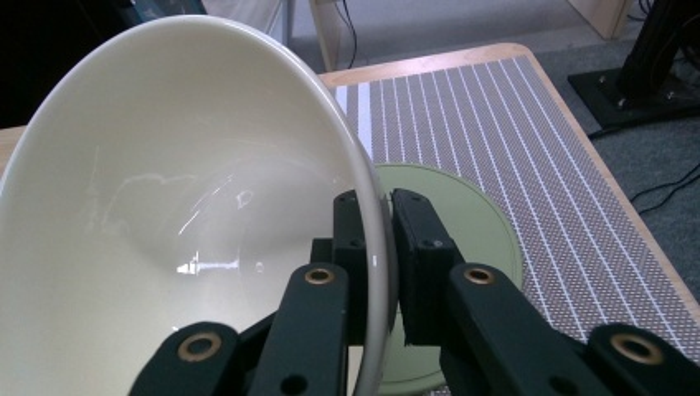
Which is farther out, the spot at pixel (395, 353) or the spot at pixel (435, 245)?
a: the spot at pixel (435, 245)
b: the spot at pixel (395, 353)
b
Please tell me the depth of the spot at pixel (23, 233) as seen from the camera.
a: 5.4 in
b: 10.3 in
a
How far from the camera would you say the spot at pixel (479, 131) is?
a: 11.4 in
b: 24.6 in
a
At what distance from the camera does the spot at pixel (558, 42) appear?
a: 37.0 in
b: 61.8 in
b
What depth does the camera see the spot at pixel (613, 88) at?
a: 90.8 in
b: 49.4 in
b
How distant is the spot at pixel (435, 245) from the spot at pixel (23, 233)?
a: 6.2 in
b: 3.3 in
a
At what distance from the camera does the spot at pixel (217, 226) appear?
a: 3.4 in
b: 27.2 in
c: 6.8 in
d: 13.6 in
c
